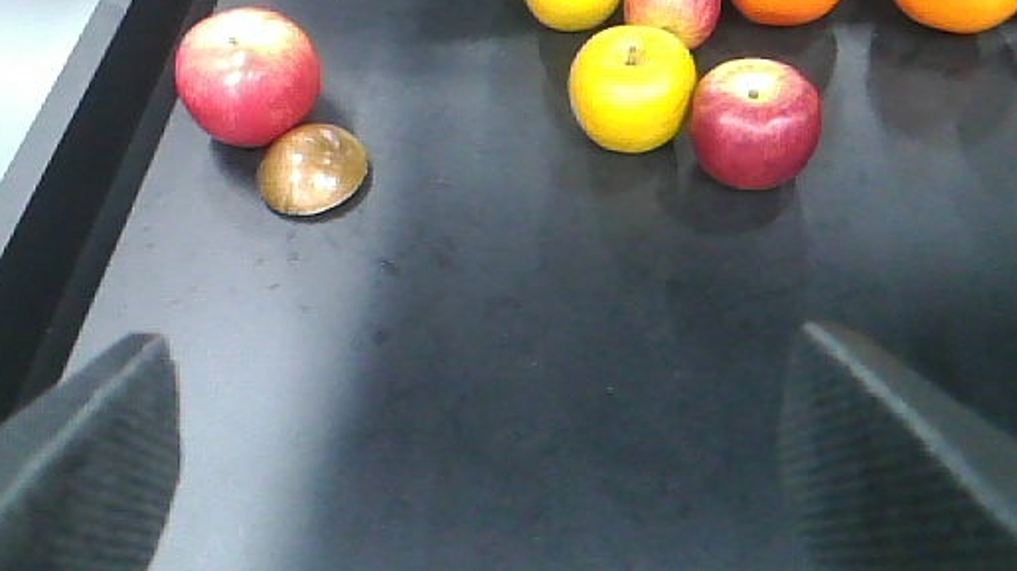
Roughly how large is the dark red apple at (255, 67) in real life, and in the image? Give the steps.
True span ≈ 9.0 cm
Edges: (190, 111), (306, 34)
Span in pixels = √((306 − 190)² + (111 − 34)²) = 139 px
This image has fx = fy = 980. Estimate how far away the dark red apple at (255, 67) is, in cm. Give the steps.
Distance from the camera = focal length × true span ÷ span in pixels = 980 × 9.0 ÷ 139 = 63.5 cm
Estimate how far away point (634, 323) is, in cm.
55.2
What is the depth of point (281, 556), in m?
0.476
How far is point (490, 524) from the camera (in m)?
0.479
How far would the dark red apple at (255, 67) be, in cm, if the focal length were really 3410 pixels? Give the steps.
Distance from the camera = focal length × true span ÷ span in pixels = 3410 × 9.0 ÷ 139 = 220.8 cm
